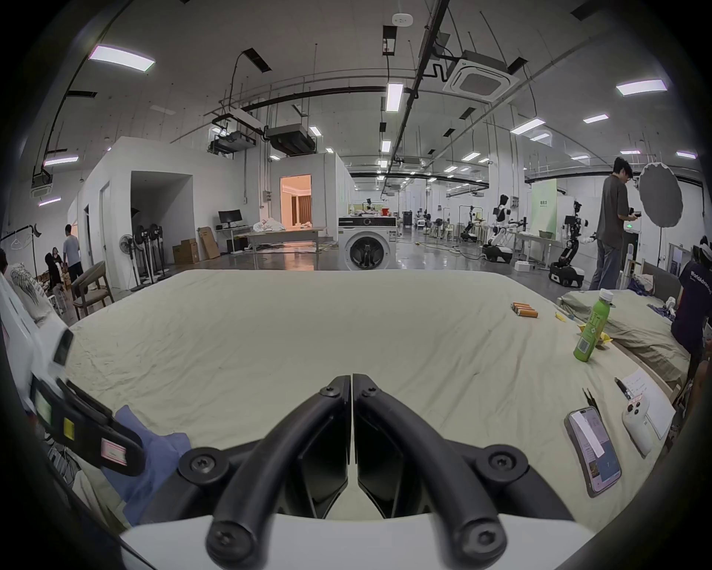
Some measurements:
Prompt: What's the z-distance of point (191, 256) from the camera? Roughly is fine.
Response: 4.32 m

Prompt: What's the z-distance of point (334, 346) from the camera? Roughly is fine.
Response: 0.44 m

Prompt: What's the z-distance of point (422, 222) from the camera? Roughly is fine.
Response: 7.36 m

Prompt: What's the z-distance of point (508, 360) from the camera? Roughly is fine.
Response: 0.35 m

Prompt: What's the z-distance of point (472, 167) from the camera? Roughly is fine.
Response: 6.87 m

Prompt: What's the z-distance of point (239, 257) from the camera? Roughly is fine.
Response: 4.89 m

